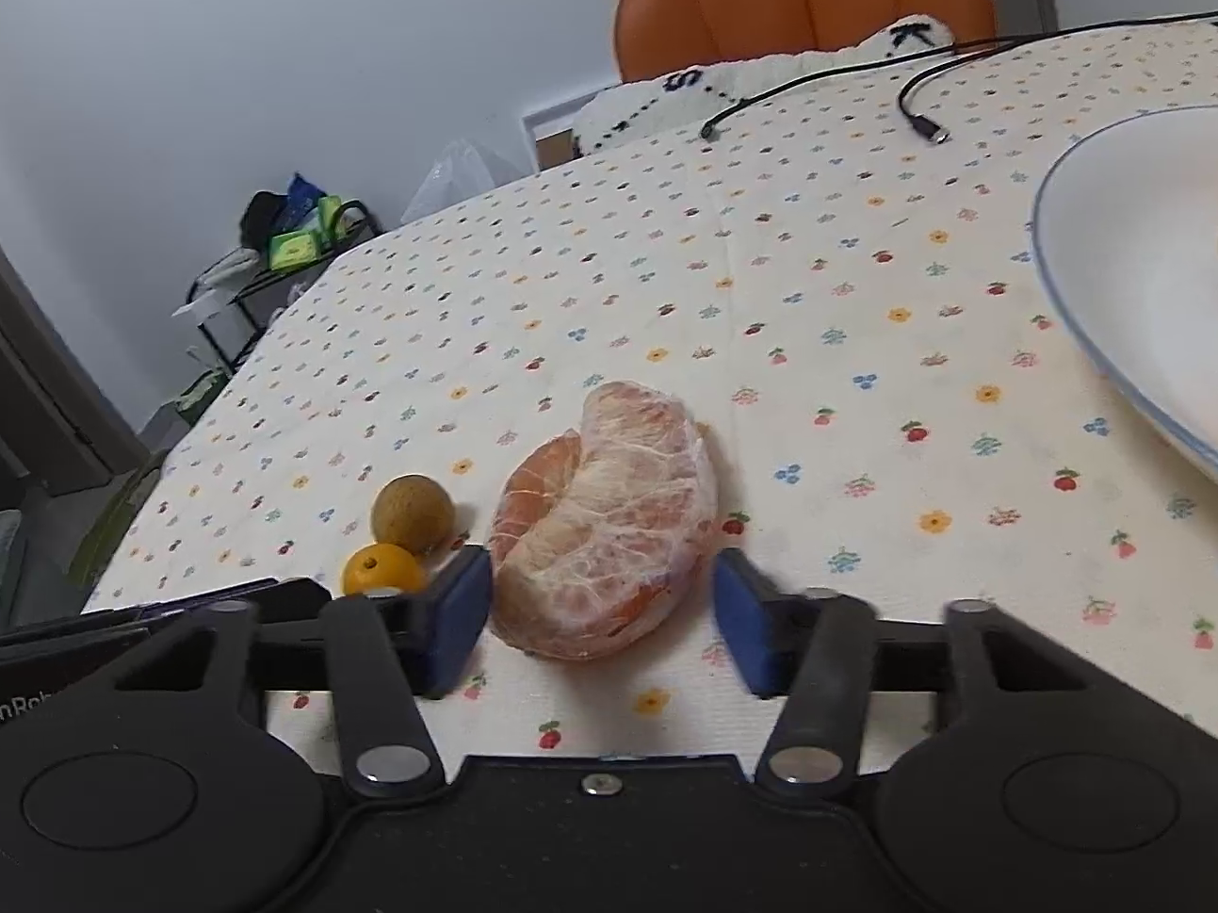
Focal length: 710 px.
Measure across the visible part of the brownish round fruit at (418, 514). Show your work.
Physical span ≈ 2.7 cm
Edge pixels: (375, 500), (453, 526)
Span in pixels = sqrt((453 - 375)^2 + (526 - 500)^2) = 82 px
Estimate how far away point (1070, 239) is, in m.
0.166
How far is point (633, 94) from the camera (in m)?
0.795
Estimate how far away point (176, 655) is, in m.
0.074
